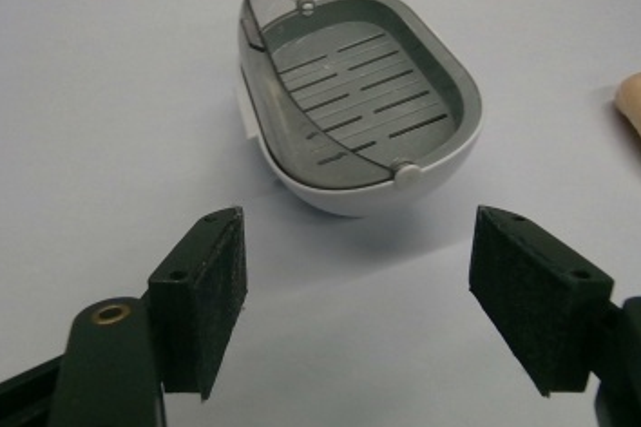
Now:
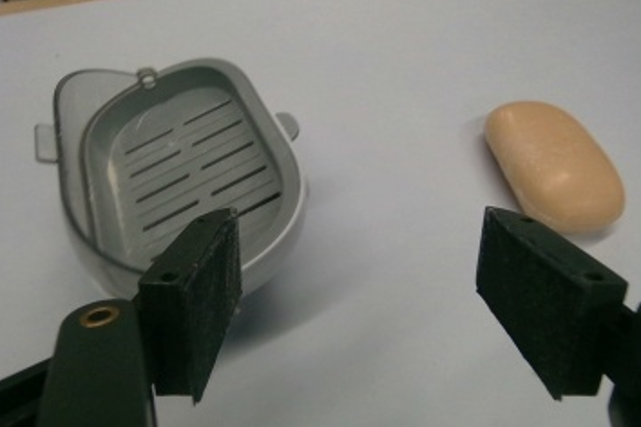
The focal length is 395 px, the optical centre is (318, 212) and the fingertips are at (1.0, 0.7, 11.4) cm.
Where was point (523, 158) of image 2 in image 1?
out of view
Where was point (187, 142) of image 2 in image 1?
[343, 66]
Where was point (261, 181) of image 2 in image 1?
[425, 103]
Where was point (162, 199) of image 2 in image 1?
[324, 113]
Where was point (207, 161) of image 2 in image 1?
[366, 84]
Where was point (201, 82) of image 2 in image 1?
[356, 15]
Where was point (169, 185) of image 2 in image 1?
[329, 101]
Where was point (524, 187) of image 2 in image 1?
out of view
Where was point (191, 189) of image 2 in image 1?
[352, 106]
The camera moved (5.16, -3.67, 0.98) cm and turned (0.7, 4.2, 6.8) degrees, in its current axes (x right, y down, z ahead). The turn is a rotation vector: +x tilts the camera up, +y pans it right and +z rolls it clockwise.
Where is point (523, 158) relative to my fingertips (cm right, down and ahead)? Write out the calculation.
Match in image 1: out of view, so can't triangulate
Estimated depth ≈ 20.4 cm
Right of the camera = (x - centre x) * depth / focal length = (523 - 318) * 20.4 / 395 = 10.6 cm
Down from the camera = (y - centre y) * depth / focal length = (158 - 212) * 20.4 / 395 = -2.8 cm
Offset = (right, down, depth) - fingertips = (10.6, -2.8, 20.4) - (1.0, 0.7, 11.4) = (9.6, -3.5, 9.0) cm
If I closed now, would that point be between the fingertips? no
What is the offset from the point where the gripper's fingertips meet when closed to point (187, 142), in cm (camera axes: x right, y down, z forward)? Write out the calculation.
Match in image 1: (343, 66)
Lens distortion: small
With the camera's turn undone = (343, 66) rotated by (-0.7, -4.2, -6.8) degrees = (297, 71)
Shift in x = 297 - 187 = 110 px
Pixels from centre = 297 - 318 = -21 px
Depth = (focal length * move right - pixels from centre * move ahead) / shift = (395 * 5.16 - (-21) * 0.98) / 110 = (2038.2 - (-20.58)) / 110 = 2058.78 / 110 = 18.7 cm
Right of the camera = (x - centre x) * depth / focal length = (187 - 318) * 18.7 / 395 = -6.2 cm
Down from the camera = (y - centre y) * depth / focal length = (142 - 212) * 18.7 / 395 = -3.3 cm
Offset = (right, down, depth) - fingertips = (-6.2, -3.3, 18.7) - (1.0, 0.7, 11.4) = (-7.2, -4.0, 7.3) cm
If I closed now, would that point be between the fingertips? no
